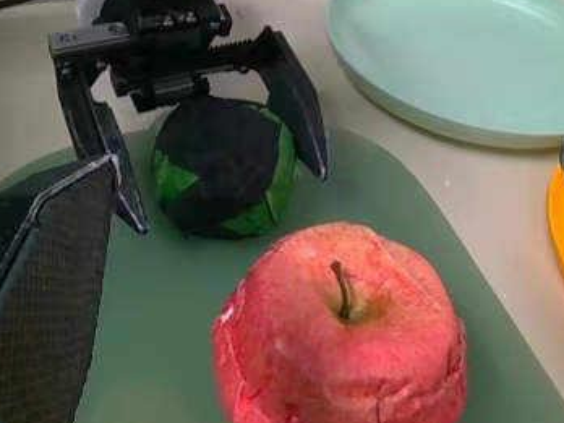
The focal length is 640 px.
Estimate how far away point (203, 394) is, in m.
0.22
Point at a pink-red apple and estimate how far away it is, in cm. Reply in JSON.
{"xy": [341, 334], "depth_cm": 17.3}
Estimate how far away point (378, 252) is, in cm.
19.7
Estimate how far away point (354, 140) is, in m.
0.34
